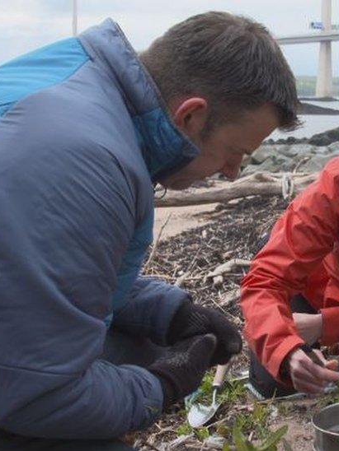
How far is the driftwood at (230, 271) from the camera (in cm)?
583.2
